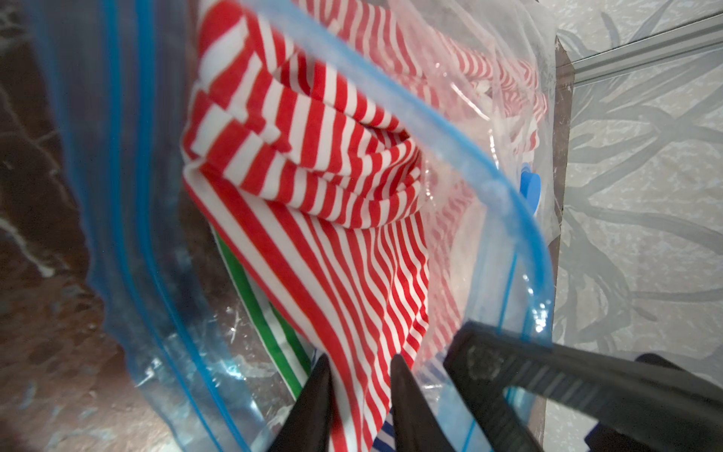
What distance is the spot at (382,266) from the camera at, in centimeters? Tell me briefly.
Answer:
The spot at (382,266) is at a depth of 15.3 centimeters.
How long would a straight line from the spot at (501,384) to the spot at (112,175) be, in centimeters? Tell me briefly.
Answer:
The distance separating the spot at (501,384) and the spot at (112,175) is roughly 13.8 centimeters.
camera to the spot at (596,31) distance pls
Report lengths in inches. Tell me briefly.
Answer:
The camera is separated from the spot at (596,31) by 15.9 inches.
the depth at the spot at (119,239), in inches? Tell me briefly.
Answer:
The range from the camera to the spot at (119,239) is 3.5 inches.
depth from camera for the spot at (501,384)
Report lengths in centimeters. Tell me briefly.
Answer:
In this image, the depth of the spot at (501,384) is roughly 7.2 centimeters.
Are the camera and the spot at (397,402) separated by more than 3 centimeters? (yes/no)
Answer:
yes
